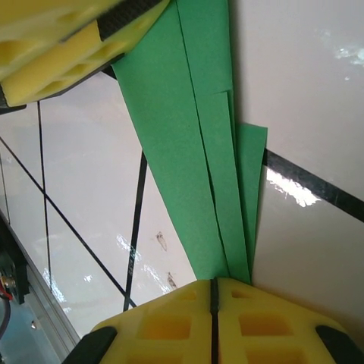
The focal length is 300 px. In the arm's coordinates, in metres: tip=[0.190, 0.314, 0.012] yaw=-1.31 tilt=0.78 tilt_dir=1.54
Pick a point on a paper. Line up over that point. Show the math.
Paper: at (194, 151)
Spot straight below the gripper: (223, 290)
Offset right in the picture ≈ -0.007 m
Offset up in the picture ≈ 0.045 m
Picture right, in the arm's axes = (cos(yaw), sin(yaw)) = (cos(-1.31), sin(-1.31)) = (0.258, -0.966)
Picture up, in the arm's axes = (-sin(yaw), cos(yaw)) = (0.966, 0.258)
Move = offset right × picture right + offset up × picture up = -0.007 × (0.258, -0.966) + 0.045 × (0.966, 0.258) = (0.042, 0.018) m
Goal = tip + move = (0.190, 0.314) + (0.042, 0.018) = (0.232, 0.332) m
Distance to move = √(0.042² + 0.018²) = 0.046 m
Lined up before the move (within 0.02 m)? 0.046 ≥ 0.02, so no
